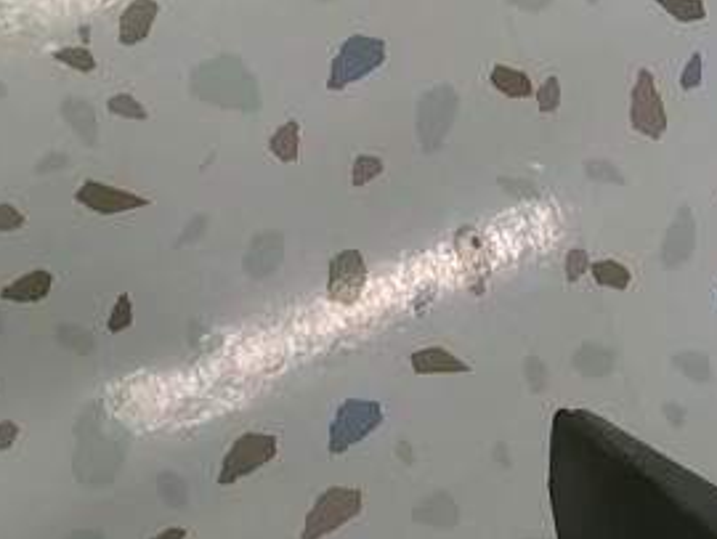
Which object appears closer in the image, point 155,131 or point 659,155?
point 155,131

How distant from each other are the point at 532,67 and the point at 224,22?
3.62 inches

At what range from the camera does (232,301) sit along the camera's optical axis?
28.4 cm

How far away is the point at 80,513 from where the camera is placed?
0.276 metres

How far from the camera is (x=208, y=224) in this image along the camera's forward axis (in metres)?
0.280

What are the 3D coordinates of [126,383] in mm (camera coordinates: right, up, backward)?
(-63, -31, -277)

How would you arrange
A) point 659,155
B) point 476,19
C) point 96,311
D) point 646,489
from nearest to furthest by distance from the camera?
point 646,489
point 96,311
point 476,19
point 659,155

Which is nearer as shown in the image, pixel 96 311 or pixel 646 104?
pixel 96 311

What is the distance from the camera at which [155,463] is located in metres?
0.281

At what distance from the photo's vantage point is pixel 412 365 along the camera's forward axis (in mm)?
303

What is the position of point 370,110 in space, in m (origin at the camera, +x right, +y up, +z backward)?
(0.003, 0.045, -0.291)

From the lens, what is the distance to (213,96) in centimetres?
27.6

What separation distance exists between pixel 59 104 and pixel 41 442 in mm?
89

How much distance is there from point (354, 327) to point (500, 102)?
3.08 inches

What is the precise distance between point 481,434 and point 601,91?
0.356 ft

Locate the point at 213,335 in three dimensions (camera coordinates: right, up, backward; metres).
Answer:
(-0.040, -0.018, -0.283)

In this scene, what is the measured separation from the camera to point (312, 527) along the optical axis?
0.977ft

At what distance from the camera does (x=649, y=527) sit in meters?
0.109

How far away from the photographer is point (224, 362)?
0.285 m

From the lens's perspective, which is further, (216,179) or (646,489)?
(216,179)

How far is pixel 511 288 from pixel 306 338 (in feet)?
0.210

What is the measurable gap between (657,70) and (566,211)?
2.04 inches

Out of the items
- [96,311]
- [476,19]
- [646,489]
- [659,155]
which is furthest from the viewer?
[659,155]
